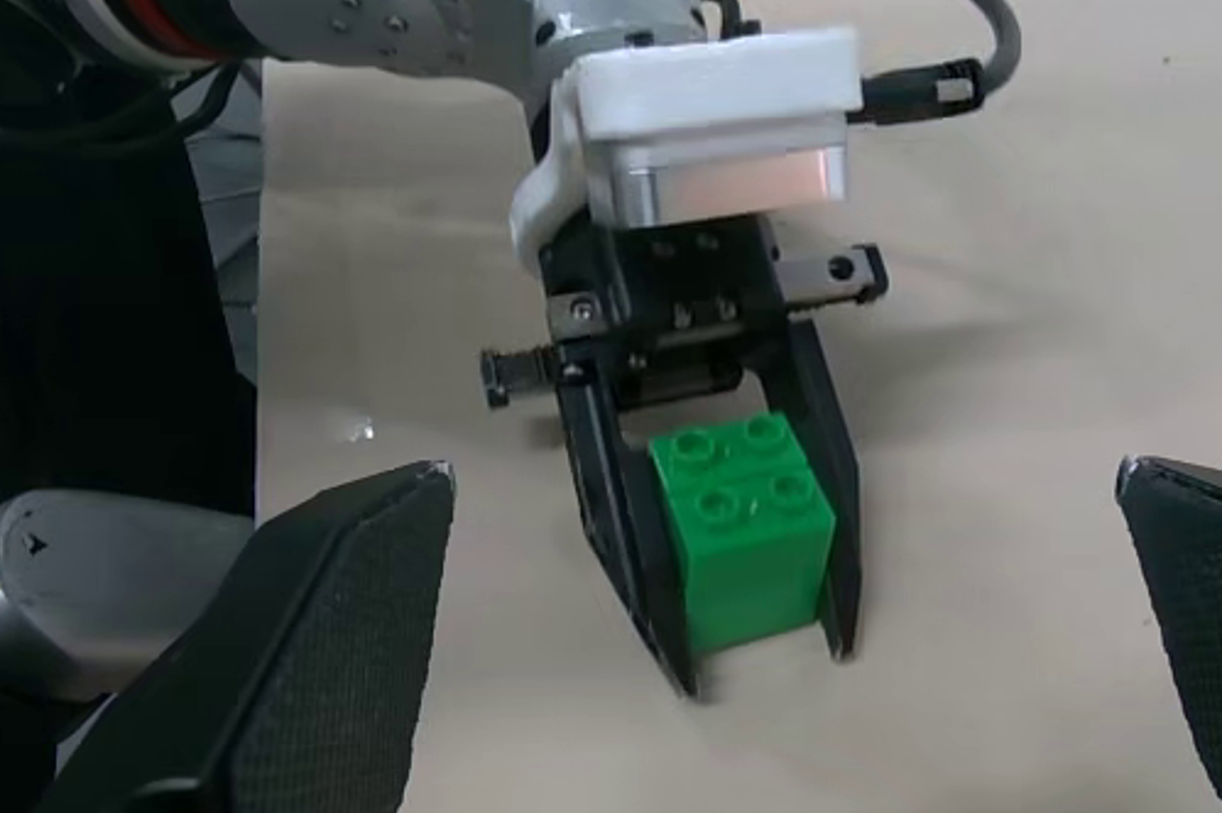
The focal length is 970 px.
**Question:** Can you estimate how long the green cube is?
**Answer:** I make the green cube about 0.045 m.

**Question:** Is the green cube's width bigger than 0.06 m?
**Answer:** No.

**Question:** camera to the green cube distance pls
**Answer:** Maybe 0.184 m.

